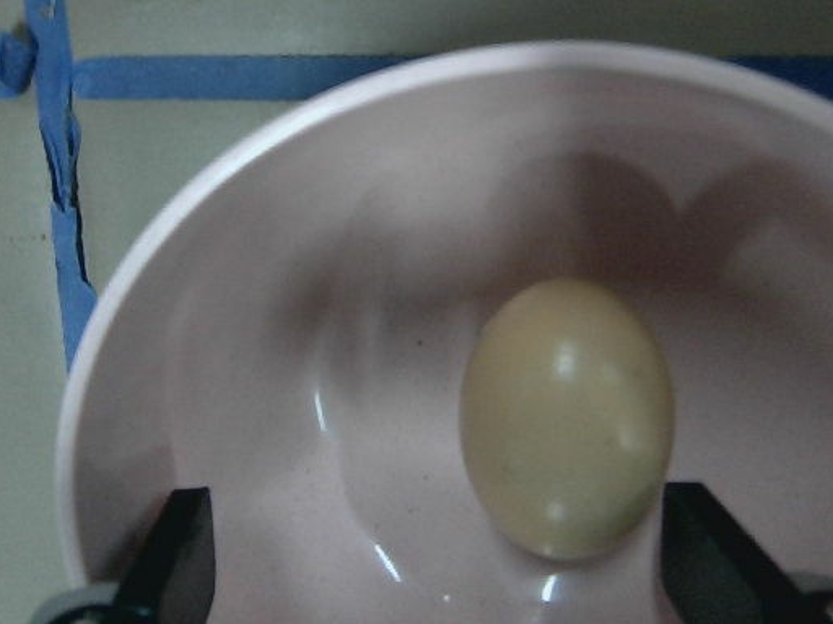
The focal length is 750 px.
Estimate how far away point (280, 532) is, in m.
0.168
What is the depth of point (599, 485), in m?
0.143
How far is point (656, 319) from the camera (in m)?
0.162
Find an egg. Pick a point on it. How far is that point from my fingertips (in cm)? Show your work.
Where the fingertips would meet: pixel (431, 506), depth ≈ 16.0 cm
Egg: pixel (566, 392), depth ≈ 14.3 cm
Ahead = object depth - fingertip depth = 14.3 - 16.0 = -1.7 cm
Right of the fingertips ≈ 2.4 cm
Down from the fingertips ≈ -2.8 cm
Total distance = √(ahead² + right² + down²) = √((-1.7)² + 2.4² + (-2.8)²) = 4.1 cm
